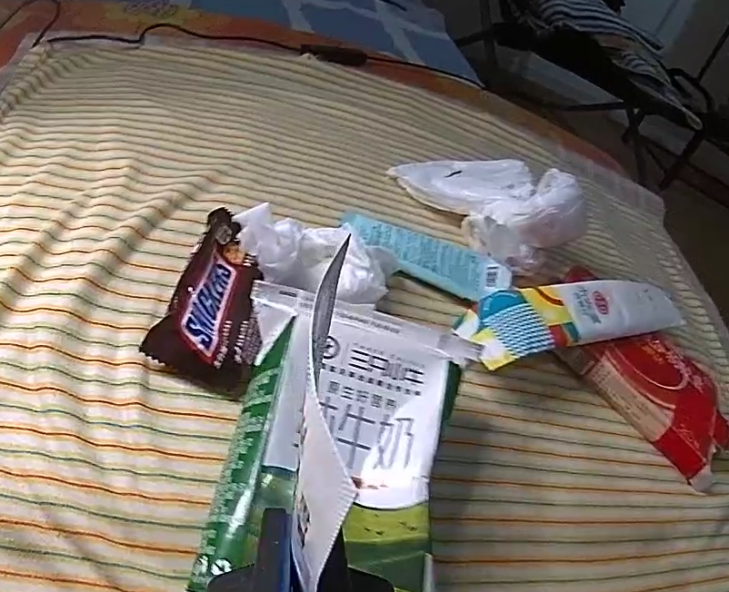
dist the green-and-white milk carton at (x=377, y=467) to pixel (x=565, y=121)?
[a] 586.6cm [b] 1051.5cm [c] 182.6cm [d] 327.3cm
c
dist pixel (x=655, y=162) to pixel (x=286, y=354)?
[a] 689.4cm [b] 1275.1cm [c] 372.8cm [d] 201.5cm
d
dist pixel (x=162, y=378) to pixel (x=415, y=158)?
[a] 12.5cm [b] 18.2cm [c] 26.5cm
c
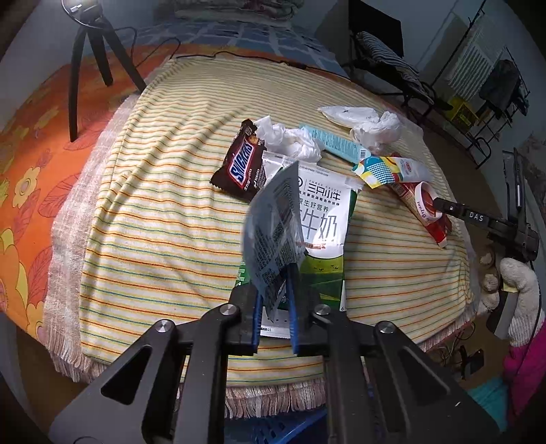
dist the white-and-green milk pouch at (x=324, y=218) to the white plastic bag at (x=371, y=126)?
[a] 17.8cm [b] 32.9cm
a
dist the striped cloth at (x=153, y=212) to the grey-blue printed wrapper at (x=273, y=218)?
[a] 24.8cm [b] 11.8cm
b
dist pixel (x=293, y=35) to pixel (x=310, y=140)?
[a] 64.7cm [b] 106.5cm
b
